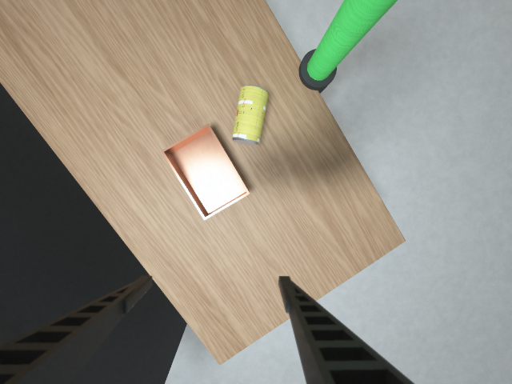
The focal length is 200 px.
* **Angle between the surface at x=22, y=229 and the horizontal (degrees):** 90°
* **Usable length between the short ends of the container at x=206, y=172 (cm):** 17.4 cm
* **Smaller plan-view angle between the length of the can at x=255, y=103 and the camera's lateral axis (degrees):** 79°
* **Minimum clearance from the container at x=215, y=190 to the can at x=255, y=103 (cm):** 2.9 cm
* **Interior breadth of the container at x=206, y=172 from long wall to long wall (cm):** 11.3 cm
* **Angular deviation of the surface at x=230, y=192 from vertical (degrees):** 90°
